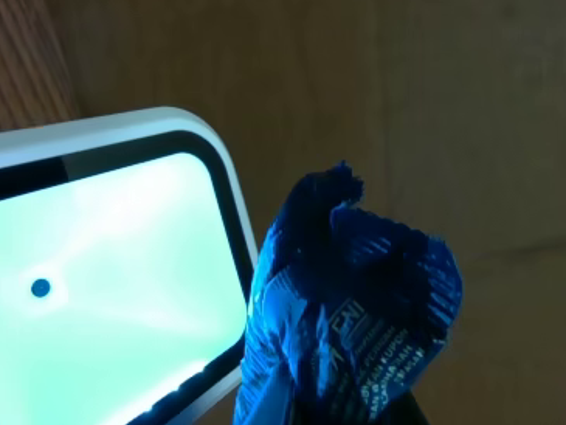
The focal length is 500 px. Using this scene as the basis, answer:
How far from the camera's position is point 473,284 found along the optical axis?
0.208 m

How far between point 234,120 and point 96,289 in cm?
11.8

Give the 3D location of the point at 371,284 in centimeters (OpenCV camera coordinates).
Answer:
(1.4, 1.1, 7.7)

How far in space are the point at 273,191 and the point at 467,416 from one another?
13.6 centimetres

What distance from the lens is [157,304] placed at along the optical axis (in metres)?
0.138

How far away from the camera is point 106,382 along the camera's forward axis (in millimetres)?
125

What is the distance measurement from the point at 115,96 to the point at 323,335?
0.657ft

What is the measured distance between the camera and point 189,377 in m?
0.144

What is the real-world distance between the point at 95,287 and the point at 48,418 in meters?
0.029

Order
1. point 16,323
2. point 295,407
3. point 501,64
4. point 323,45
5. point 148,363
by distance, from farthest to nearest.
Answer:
point 323,45, point 501,64, point 148,363, point 16,323, point 295,407

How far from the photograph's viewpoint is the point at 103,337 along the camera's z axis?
12.6cm

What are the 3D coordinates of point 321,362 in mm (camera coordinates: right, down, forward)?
(6, 21, 72)

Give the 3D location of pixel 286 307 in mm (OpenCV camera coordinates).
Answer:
(1, 15, 80)

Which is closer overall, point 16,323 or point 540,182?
point 16,323

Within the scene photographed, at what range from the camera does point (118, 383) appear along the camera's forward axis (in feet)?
0.419

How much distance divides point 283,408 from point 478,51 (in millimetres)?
164

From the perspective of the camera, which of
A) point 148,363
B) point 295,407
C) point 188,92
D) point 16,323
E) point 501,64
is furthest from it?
point 188,92

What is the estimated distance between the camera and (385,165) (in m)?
0.208

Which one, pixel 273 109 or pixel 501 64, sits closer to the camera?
pixel 501 64

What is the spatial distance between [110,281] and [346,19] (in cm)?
13.5

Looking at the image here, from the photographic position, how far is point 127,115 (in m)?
0.139

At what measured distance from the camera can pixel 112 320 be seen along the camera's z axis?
0.419 ft
